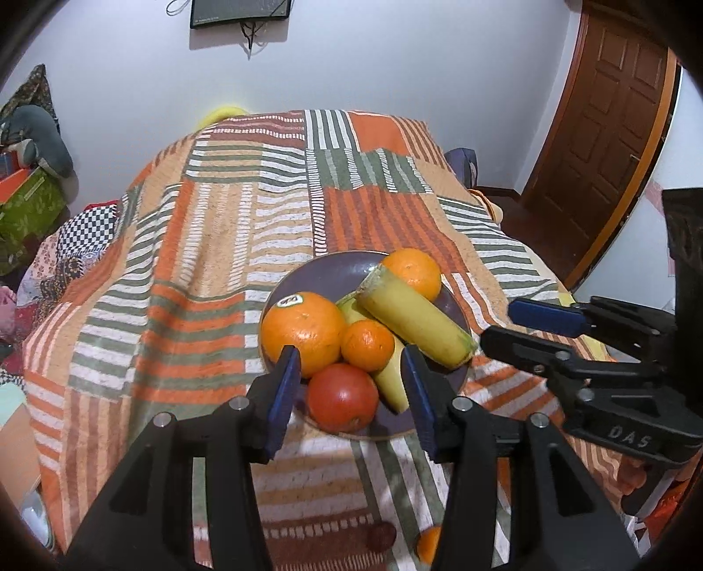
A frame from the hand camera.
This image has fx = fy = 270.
I want to know how far the point at (498, 425) is from the camera. [meters] From the viewpoint of this photo, the point at (498, 425) is 0.068 metres away.
From this vantage point, how far off is the point at (494, 330) in meters? Relative to the camera, the point at (494, 330) sits at a depth of 0.123 metres.
Give me the depth of the point at (468, 421). [meters] From the lens, the point at (468, 421) is about 0.067 metres away.
Determine whether the point at (378, 504) is positioned at a distance of less than 0.32 metres from the camera. Yes
Is distance camera to the point at (327, 249) smaller than 0.7 metres? Yes
Is the separation between the point at (418, 232) and the camera under 0.7 metres? Yes
What is the Euclidean distance between the point at (498, 425) and the point at (468, 421) in meters? From the point at (498, 425) to the point at (468, 421) it is 0.013 metres.
What is the direct line distance between the point at (418, 232) and the point at (327, 249) in meters? Going straight from the point at (418, 232) to the point at (327, 249) covers 0.136 metres.
